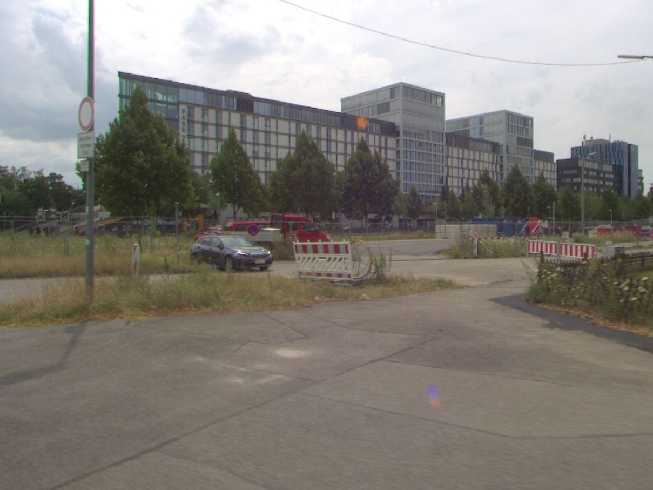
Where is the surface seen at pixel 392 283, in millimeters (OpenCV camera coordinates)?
(1708, 950, 13505)

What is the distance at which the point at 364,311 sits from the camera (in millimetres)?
9411

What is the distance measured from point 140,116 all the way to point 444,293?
48.0m

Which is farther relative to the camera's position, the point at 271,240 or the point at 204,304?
the point at 271,240

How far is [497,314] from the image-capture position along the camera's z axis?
8.99 metres

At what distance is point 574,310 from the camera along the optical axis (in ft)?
28.9

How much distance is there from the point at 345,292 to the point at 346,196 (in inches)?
2382

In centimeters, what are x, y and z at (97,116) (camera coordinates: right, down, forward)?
(-392, -214, 967)

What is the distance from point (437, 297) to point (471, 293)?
1159mm

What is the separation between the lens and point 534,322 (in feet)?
26.1

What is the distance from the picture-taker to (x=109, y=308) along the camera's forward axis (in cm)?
927

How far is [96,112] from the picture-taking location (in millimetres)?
9526

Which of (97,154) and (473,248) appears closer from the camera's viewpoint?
(97,154)

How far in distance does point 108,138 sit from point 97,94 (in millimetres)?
45617

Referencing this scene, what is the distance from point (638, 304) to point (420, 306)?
388cm

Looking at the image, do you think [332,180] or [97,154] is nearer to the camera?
[97,154]

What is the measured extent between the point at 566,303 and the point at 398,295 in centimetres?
387

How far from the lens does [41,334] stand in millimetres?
8014

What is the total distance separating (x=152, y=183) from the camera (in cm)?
5206

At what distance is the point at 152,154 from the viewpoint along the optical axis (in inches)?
2066

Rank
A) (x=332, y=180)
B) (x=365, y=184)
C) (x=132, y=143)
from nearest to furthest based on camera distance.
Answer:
(x=132, y=143)
(x=332, y=180)
(x=365, y=184)

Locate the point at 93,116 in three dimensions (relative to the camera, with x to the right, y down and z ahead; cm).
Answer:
(-406, -218, 983)

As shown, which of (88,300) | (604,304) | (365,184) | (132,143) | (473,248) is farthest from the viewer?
(365,184)
